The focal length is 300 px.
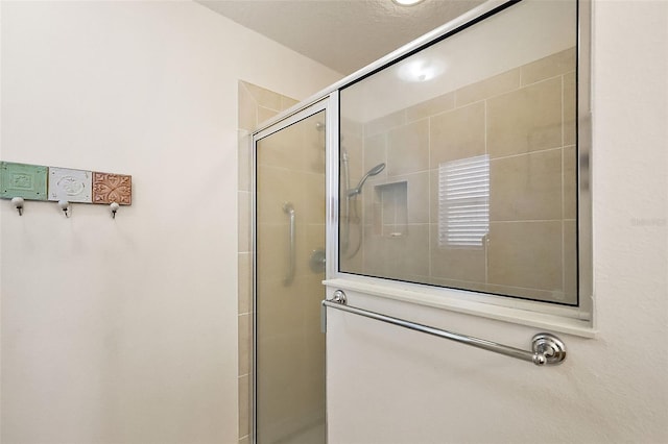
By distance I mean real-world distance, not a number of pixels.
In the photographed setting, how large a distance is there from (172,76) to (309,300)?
3.88 feet

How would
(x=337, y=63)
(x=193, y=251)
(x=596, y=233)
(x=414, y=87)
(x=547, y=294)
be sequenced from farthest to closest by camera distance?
(x=337, y=63), (x=193, y=251), (x=414, y=87), (x=547, y=294), (x=596, y=233)

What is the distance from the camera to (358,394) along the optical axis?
102 cm

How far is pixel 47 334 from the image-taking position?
3.43 feet

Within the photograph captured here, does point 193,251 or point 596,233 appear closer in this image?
point 596,233

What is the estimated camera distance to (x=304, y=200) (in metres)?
1.38

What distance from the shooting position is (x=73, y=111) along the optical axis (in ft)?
3.60

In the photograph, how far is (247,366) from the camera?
1579mm

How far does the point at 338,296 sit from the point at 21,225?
1.10 m

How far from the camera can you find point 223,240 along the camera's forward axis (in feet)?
4.91

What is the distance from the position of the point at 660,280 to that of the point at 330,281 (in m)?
0.83

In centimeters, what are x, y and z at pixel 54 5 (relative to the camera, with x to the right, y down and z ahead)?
(-99, -77, 106)

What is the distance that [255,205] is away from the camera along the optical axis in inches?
62.6

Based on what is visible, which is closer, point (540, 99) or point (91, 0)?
point (540, 99)

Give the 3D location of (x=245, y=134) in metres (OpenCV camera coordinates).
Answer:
(-0.46, -0.46, 1.57)

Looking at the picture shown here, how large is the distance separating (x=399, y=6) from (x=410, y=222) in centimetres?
106

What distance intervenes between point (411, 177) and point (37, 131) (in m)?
1.30

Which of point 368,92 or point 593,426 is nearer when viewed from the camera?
point 593,426

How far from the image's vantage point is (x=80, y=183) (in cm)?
110

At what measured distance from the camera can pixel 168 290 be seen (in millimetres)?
1319

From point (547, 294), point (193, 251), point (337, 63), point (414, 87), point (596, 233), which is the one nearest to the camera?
point (596, 233)

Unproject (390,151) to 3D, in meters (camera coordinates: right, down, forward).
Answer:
(0.20, -0.25, 1.07)

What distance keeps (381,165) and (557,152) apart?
533 millimetres
